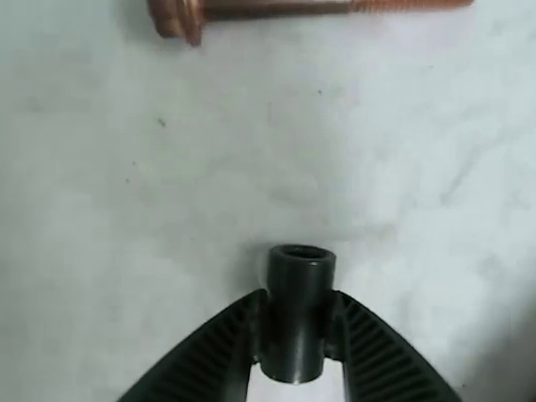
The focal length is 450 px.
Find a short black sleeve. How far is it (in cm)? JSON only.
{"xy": [299, 322], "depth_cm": 12.1}
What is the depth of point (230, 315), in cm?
11.4
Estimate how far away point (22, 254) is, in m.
0.14
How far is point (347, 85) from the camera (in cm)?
13.2
